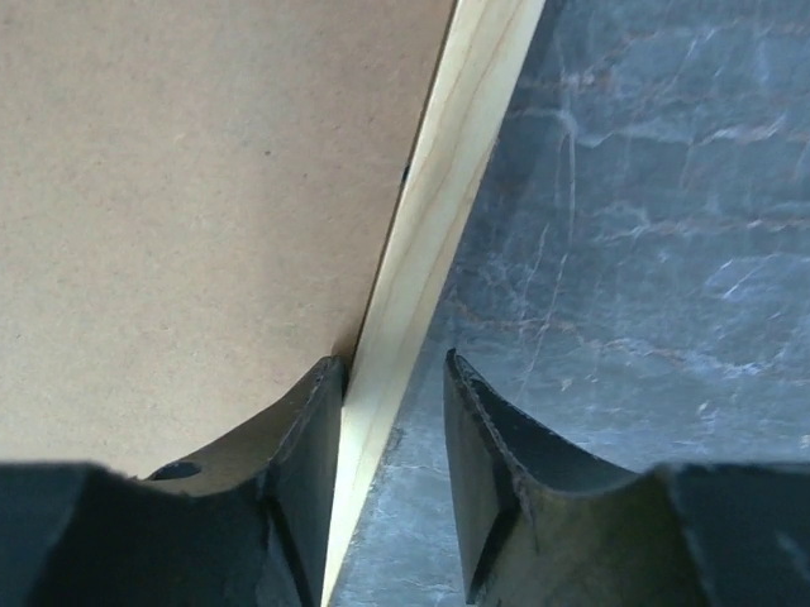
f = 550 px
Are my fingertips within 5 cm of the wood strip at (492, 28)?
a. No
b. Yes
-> a
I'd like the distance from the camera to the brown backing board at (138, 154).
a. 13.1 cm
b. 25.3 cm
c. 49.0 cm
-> a
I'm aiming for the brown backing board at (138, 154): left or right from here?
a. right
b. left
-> b
